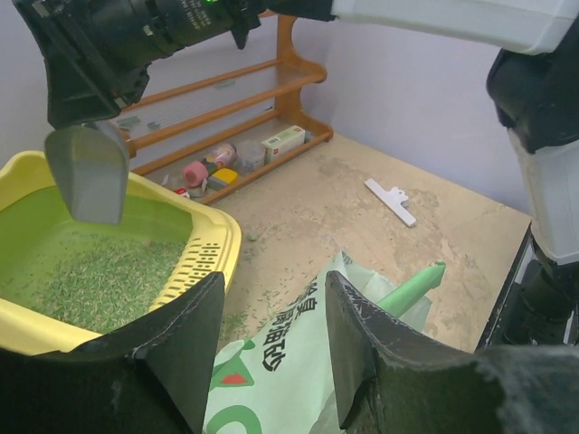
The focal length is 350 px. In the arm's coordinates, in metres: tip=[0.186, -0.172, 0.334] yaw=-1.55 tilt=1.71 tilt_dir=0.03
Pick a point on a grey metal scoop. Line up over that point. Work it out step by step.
Grey metal scoop: pixel (87, 155)
Going straight down, the gripper lands at: (268, 420)
Offset right in the image ≈ -0.207 m
Offset up in the image ≈ 0.233 m
Image right, in the arm's axes = (cos(yaw), sin(yaw)) = (cos(-1.55), sin(-1.55)) = (0.021, -1.000)
Image up, in the arm's axes = (-sin(yaw), cos(yaw)) = (1.000, 0.021)
Move = offset right × image right + offset up × image up = -0.207 × (0.021, -1.000) + 0.233 × (1.000, 0.021) = (0.229, 0.212) m
Goal = tip + move = (0.186, -0.172) + (0.229, 0.212) = (0.415, 0.040) m
Distance to move = √(0.229² + 0.212²) = 0.312 m
Lined up already (within 0.02 m)? 0.312 ≥ 0.02, so no
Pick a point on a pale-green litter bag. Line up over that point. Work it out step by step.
Pale-green litter bag: pixel (272, 382)
Going straight down, the gripper lands at: (268, 420)
Offset right in the image ≈ 0.003 m
Offset up in the image ≈ 0.029 m
Image right, in the arm's axes = (cos(yaw), sin(yaw)) = (cos(-1.55), sin(-1.55)) = (0.021, -1.000)
Image up, in the arm's axes = (-sin(yaw), cos(yaw)) = (1.000, 0.021)
Move = offset right × image right + offset up × image up = 0.003 × (0.021, -1.000) + 0.029 × (1.000, 0.021) = (0.029, -0.002) m
Goal = tip + move = (0.186, -0.172) + (0.029, -0.002) = (0.215, -0.174) m
Distance to move = √(0.029² + (-0.002)²) = 0.029 m
Lined up already (within 0.02 m)? 0.029 ≥ 0.02, so no
